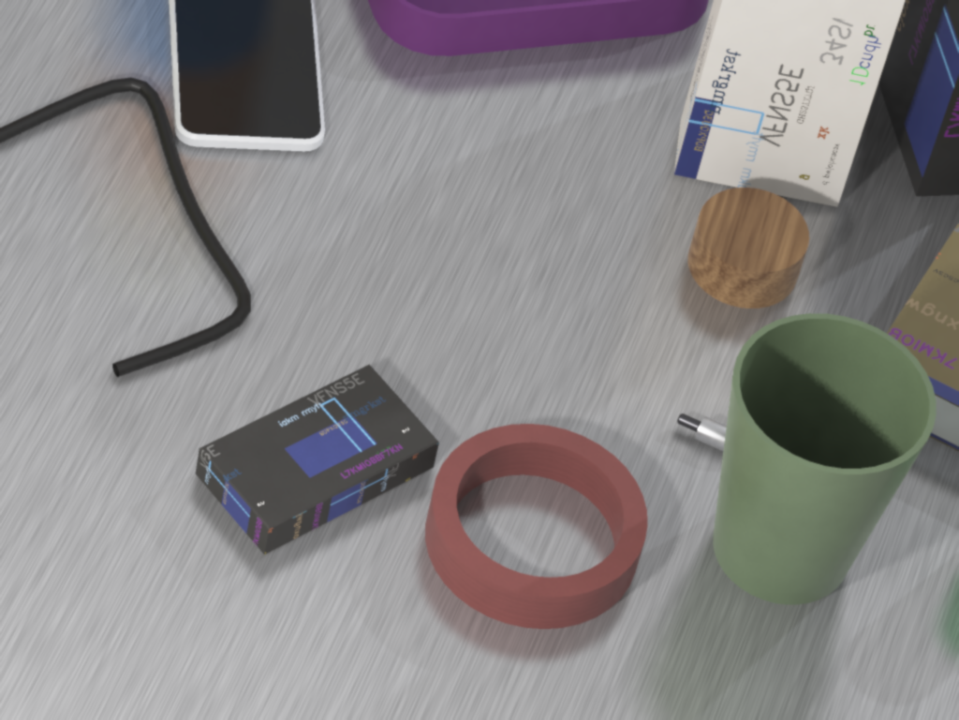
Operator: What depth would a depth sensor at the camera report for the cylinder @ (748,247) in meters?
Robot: 1.91 m
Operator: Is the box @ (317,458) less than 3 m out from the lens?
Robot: Yep
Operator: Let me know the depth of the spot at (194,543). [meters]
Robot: 1.78 m
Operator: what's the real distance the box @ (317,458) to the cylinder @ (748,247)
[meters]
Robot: 0.25 m
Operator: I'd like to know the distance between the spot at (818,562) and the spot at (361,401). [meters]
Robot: 0.22 m
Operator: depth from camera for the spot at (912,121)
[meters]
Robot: 1.98 m
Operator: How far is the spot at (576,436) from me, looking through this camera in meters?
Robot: 1.82 m
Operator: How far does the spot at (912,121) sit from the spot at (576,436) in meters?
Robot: 0.28 m
